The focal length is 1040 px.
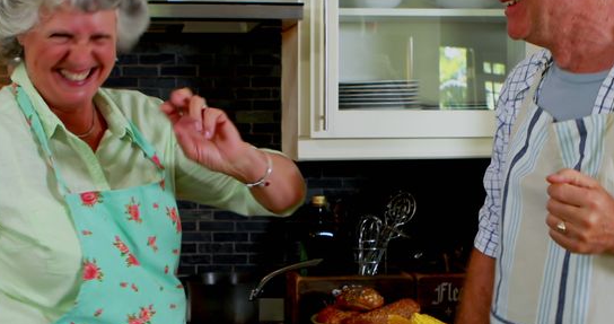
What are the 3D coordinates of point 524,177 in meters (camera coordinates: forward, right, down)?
(1.67, 0.35, 0.03)

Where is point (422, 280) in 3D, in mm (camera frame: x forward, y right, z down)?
(2850, 317, 325)

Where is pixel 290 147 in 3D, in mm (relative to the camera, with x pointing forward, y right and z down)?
(2834, -45, -40)

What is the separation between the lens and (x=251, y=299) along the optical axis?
2839 mm

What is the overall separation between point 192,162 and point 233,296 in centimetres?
110

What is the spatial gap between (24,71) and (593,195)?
2.95 ft

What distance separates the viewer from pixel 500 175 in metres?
1.81

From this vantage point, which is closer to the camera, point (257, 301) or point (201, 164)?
point (201, 164)

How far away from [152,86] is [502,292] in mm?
1576

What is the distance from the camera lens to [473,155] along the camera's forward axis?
267 centimetres

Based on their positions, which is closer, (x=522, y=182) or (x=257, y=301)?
(x=522, y=182)

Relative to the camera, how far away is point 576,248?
1435mm

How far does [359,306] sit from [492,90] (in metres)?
0.66

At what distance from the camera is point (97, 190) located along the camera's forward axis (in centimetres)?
168

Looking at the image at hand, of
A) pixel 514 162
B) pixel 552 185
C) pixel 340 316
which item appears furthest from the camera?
pixel 340 316

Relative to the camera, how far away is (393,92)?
2649 millimetres

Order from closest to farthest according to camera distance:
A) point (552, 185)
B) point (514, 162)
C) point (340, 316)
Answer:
point (552, 185)
point (514, 162)
point (340, 316)

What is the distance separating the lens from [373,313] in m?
2.69

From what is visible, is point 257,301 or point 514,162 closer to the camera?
point 514,162

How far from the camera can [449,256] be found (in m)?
3.04

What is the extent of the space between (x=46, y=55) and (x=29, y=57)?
40mm

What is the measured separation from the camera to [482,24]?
2.75 m

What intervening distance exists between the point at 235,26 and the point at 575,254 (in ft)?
4.90
